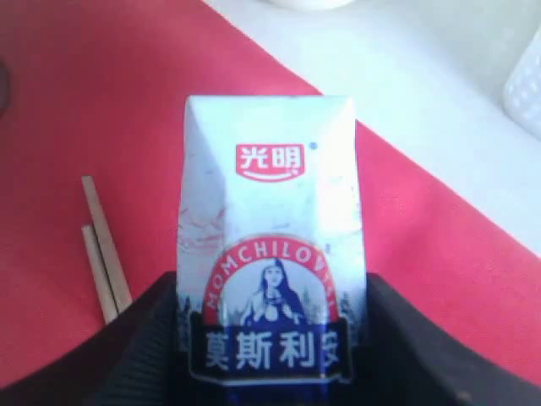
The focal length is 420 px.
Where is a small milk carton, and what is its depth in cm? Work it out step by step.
Pixel: (270, 212)
Endpoints: (177, 249), (363, 249)
Span in the image = 363 − 177 = 186 px
Actual span ≈ 4.4 cm
Distance from the camera = focal length × actual span / span in the image = 420 × 4.4 / 186 = 9.9 cm
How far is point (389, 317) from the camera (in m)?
0.09
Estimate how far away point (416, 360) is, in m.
0.07
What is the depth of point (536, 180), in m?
0.21
